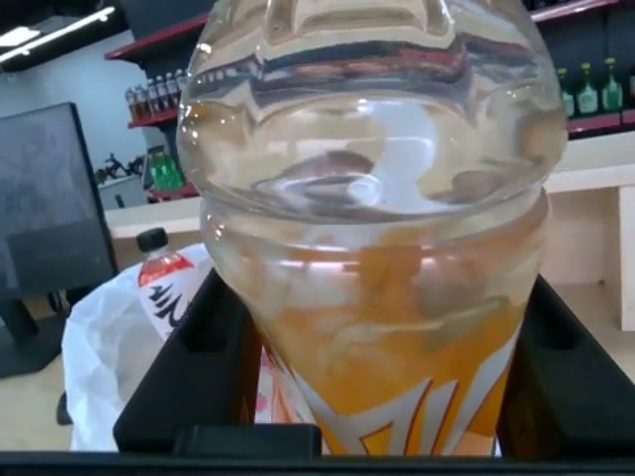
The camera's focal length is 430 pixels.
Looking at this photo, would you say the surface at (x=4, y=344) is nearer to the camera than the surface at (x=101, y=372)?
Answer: No.
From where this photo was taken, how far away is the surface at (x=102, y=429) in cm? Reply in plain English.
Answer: Around 37.5 cm.
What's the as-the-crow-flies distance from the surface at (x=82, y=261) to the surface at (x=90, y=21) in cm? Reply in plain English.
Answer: Looks like 337.1 cm.
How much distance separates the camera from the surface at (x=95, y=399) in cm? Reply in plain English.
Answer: 39.7 cm.
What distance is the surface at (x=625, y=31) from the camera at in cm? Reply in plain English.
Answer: Roughly 142.0 cm from the viewpoint.
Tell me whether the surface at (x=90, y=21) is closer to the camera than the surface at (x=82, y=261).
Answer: No.
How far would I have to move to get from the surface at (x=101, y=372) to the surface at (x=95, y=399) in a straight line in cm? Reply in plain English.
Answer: Somewhere around 3.2 cm.
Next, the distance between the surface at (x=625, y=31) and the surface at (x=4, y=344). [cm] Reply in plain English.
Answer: approx 192.4 cm
